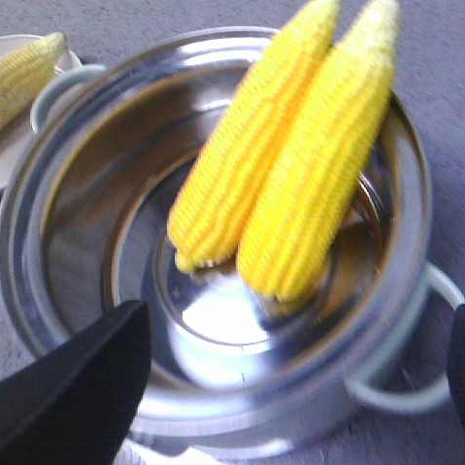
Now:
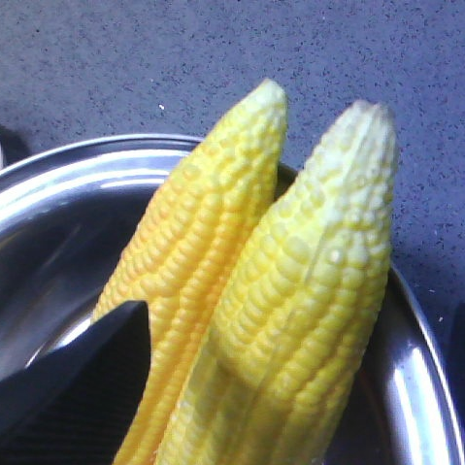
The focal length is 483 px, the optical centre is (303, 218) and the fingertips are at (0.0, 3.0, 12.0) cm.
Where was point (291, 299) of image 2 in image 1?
[349, 83]
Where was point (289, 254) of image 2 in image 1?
[349, 62]
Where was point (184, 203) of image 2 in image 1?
[285, 50]
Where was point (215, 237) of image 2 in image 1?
[301, 68]
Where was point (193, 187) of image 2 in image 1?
[290, 42]
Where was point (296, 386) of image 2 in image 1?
[348, 131]
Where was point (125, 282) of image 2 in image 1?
[248, 96]
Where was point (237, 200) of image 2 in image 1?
[312, 50]
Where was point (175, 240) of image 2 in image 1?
[279, 70]
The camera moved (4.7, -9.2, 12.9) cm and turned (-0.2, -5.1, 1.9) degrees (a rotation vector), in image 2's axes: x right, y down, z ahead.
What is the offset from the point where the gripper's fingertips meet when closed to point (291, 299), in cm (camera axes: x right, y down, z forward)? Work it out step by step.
Same point in image 1: (349, 83)
Lens distortion: small
With the camera's turn undone = (349, 83) rotated by (0.2, 5.1, -1.9) degrees = (388, 77)
Disparity in y = 77 - 299 = -222 px
Pixels from centre = 77 - 218 = -141 px
Depth = (focal length * move down - pixels from centre * move ahead) / disparity = (483 * (-9.2) - (-141) * 12.9) / (-222) = (-4443.6 - (-1818.9)) / (-222) = -2624.7 / (-222) = 11.8 cm
Right of the camera = (x - centre x) * depth / focal length = (291 - 303) * 11.8 / 483 = -0.3 cm
Down from the camera = (y - centre y) * depth / focal length = (299 - 218) * 11.8 / 483 = 2.0 cm
From the fingertips = (right, down, depth) - fingertips = (-0.3, 2.0, 11.8) - (0.0, 3.0, 12.0) = (-0.3, -1.0, -0.2) cm
Is that point where the fingertips would close? maybe
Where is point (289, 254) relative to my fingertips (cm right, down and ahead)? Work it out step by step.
Same point in image 1: (349, 62)
Lens distortion: small
With the camera's turn undone = (349, 62) rotated by (0.2, 5.1, -1.9) degrees = (388, 56)
Disparity in y = 56 - 254 = -198 px
Pixels from centre = 56 - 218 = -162 px
Depth = (focal length * move down - pixels from centre * move ahead) / disparity = (483 * (-9.2) - (-162) * 12.9) / (-198) = (-4443.6 - (-2089.8)) / (-198) = -2353.8 / (-198) = 11.9 cm
Right of the camera = (x - centre x) * depth / focal length = (289 - 303) * 11.9 / 483 = -0.3 cm
Down from the camera = (y - centre y) * depth / focal length = (254 - 218) * 11.9 / 483 = 0.9 cm
From the fingertips = (right, down, depth) - fingertips = (-0.3, 0.9, 11.9) - (0.0, 3.0, 12.0) = (-0.3, -2.1, -0.1) cm
Is that point where the fingertips would close? no
